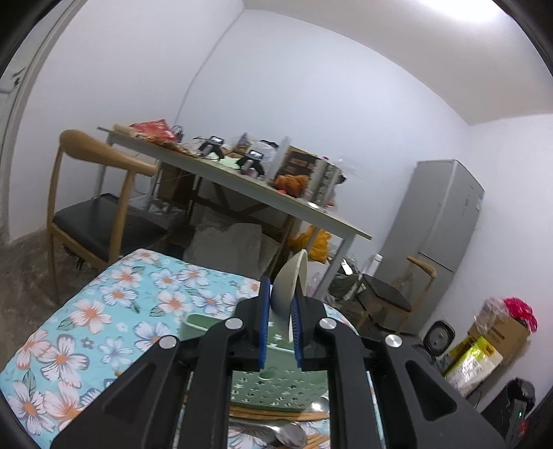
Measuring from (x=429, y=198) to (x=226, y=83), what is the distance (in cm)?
225.2

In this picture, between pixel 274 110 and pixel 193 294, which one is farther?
pixel 274 110

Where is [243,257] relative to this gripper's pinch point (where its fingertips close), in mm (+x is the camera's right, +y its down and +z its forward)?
(-197, 117, 1131)

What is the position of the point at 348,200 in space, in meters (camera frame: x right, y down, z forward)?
(0.701, -0.315, 1.973)

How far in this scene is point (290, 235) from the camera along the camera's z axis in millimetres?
1683

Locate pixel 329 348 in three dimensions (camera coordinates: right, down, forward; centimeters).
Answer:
(1.9, 4.1, 6.6)

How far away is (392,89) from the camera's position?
171.3 cm

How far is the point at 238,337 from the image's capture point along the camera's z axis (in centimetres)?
7.1

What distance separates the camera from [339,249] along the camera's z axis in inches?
28.99

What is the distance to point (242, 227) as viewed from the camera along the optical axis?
4.232 ft

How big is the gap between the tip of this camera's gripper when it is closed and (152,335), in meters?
0.24

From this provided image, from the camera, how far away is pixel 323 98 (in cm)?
177.1

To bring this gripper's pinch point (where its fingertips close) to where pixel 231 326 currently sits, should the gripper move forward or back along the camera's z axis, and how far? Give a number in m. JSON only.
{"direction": "back", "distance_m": 0.057}

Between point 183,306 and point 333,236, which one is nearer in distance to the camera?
point 183,306

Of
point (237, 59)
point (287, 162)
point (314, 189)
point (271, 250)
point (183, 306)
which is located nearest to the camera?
point (183, 306)

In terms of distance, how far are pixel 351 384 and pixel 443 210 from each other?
1886mm

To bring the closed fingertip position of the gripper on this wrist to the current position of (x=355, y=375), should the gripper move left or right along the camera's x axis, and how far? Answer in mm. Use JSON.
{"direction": "right", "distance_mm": 23}

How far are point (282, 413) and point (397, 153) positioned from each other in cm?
233.5

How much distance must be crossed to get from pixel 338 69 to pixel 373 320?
8.179 feet

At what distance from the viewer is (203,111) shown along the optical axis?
181.5 cm

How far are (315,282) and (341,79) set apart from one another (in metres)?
2.00

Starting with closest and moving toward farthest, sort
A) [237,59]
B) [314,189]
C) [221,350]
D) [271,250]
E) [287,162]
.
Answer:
[221,350] < [314,189] < [287,162] < [271,250] < [237,59]

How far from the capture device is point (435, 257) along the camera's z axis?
1.43m

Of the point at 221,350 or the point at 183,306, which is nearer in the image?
the point at 221,350

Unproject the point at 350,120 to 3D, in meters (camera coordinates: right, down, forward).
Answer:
(0.736, -1.113, 1.810)

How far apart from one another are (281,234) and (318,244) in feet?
1.06

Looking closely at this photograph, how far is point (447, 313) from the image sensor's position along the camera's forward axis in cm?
148.9
